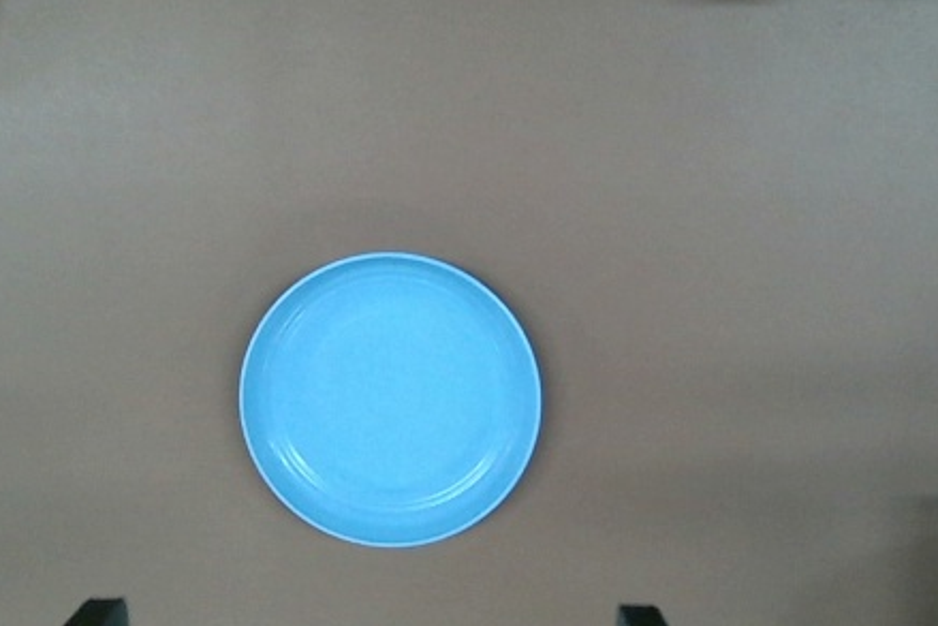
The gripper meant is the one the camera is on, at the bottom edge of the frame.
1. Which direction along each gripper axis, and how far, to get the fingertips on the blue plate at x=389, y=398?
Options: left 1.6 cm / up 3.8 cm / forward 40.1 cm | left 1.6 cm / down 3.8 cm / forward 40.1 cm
left 1.6 cm / down 3.8 cm / forward 40.1 cm
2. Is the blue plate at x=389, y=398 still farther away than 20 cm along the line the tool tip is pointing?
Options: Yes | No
Yes
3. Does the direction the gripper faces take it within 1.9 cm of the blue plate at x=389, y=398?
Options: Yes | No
No
